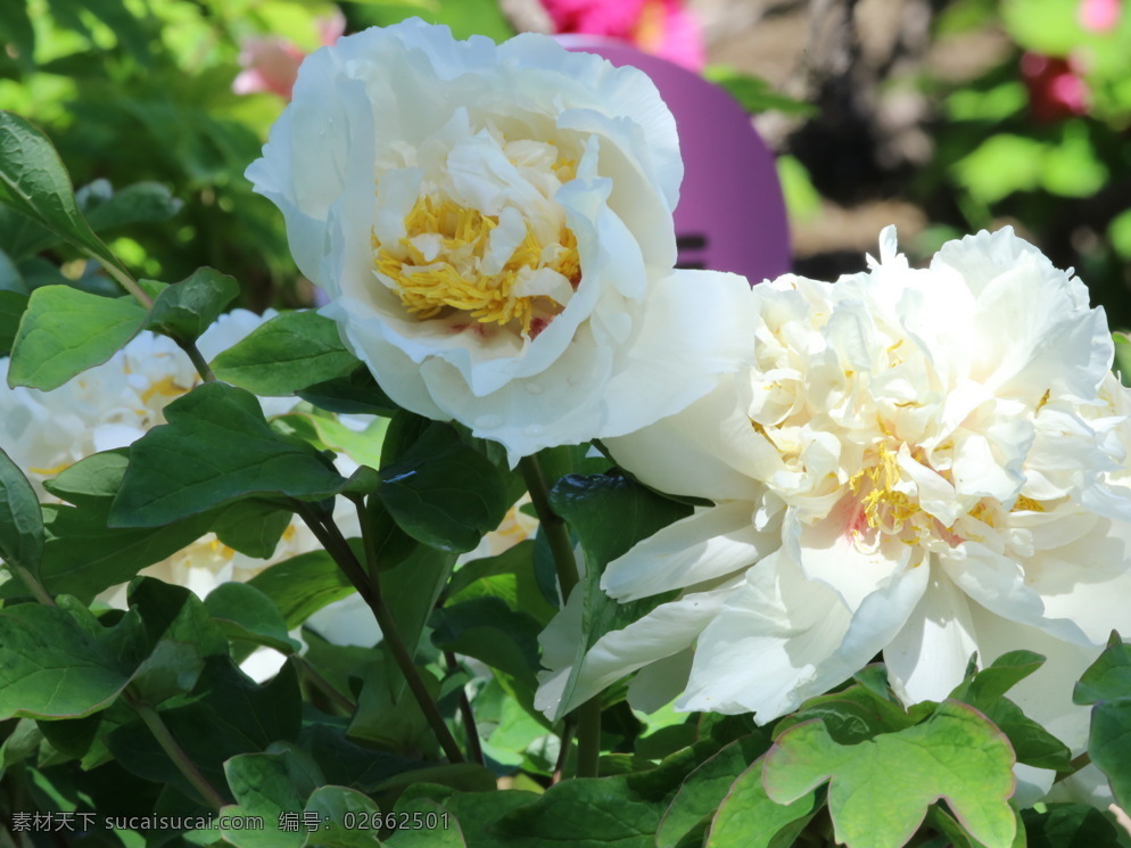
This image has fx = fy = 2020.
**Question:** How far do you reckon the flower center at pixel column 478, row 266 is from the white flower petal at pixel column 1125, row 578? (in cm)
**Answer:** 18.3

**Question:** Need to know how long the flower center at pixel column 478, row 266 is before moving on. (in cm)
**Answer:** 5.2

